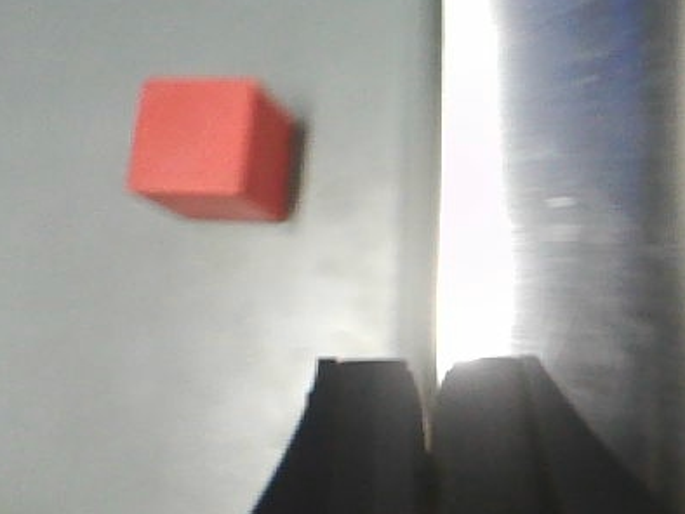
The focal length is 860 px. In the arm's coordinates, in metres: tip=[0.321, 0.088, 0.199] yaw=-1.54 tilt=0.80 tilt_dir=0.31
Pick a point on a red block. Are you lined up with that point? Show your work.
Red block: at (211, 150)
Spot straight below the gripper: (428, 393)
Gap right in the image ~ -0.088 m
Gap up in the image ~ 0.086 m
Image right, in the arm's axes = (cos(yaw), sin(yaw)) = (cos(-1.54), sin(-1.54)) = (0.031, -1.000)
Image up, in the arm's axes = (-sin(yaw), cos(yaw)) = (1.000, 0.031)
Move = gap right * image right + gap up * image up = -0.088 * (0.031, -1.000) + 0.086 * (1.000, 0.031) = (0.083, 0.091) m
Target = tip + move = (0.321, 0.088) + (0.083, 0.091) = (0.404, 0.179) m
Length of the move = sqrt(0.083**2 + 0.091**2) = 0.123 m
Lined up (within 0.02 m)? 0.123 >= 0.02, so no
